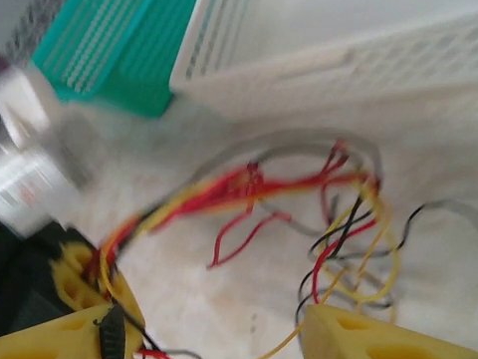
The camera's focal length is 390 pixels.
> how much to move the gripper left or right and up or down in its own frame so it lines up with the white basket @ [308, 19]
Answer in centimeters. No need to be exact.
10 cm to the right; 4 cm up.
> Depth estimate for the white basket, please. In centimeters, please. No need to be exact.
40 cm.
